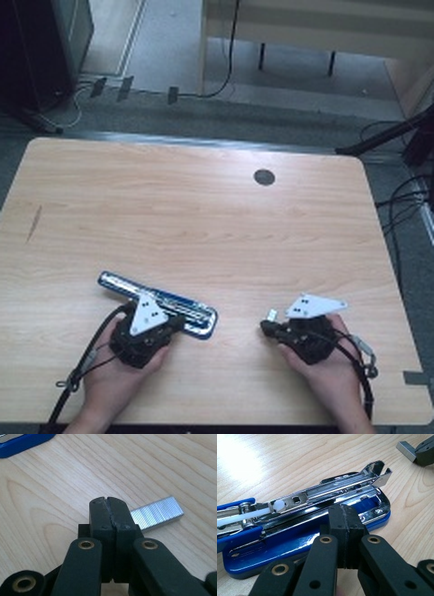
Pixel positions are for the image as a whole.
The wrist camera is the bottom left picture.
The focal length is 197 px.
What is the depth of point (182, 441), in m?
0.136
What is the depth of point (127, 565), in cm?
7.5
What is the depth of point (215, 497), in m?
0.114
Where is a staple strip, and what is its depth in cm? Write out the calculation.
Location: (158, 512)
Endpoints: (153, 503), (161, 523)
Size in pixels = sqrt((161 - 153)^2 + (523 - 503)^2) = 22 px
True size: about 1.2 cm
Depth = focal length * true size / size in pixels = 197 * 1.2 / 22 = 10.7 cm
